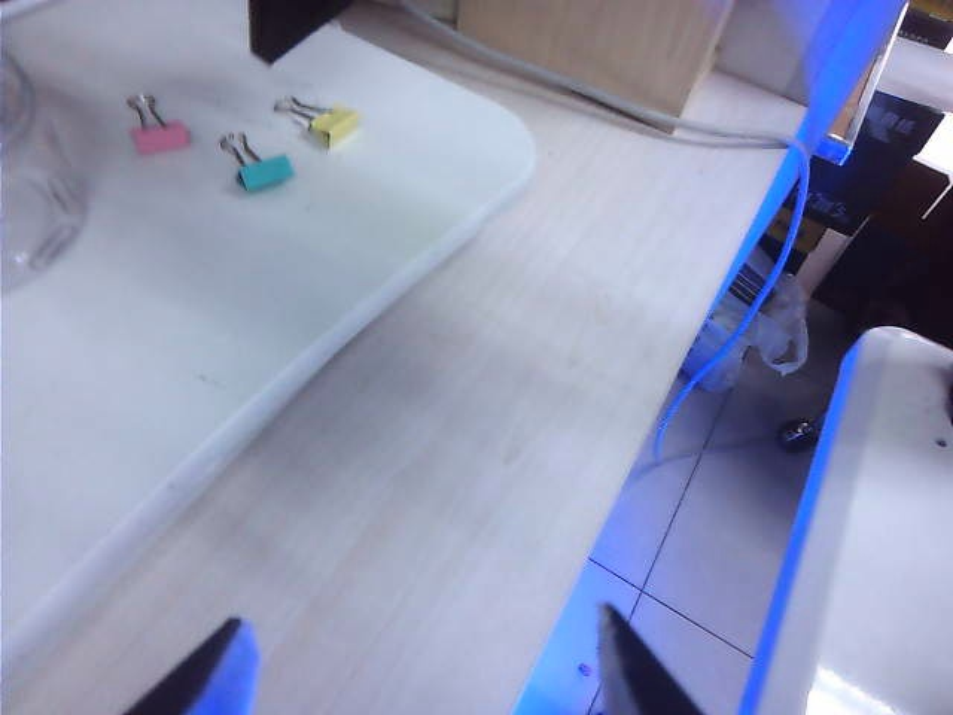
What is the forward (approach-axis) distance from the jaw tips to the teal binder clip at (259, 172)? No need to be exact.
0.28 meters
Give me the side offset to the teal binder clip at (259, 172), measured from the fingertips. No need to be exact.
left: 0.11 meters
How far are the pincers' tips from the pink binder clip at (164, 137)? No need to be exact.
0.34 meters
